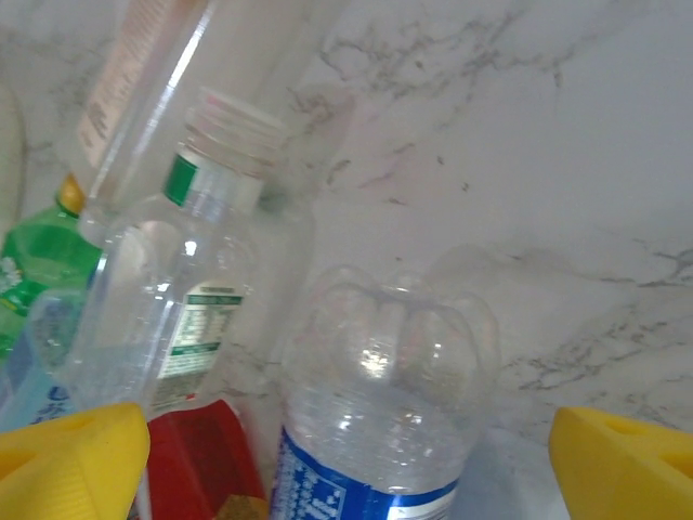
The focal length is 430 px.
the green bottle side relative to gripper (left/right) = left
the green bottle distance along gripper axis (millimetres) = 164
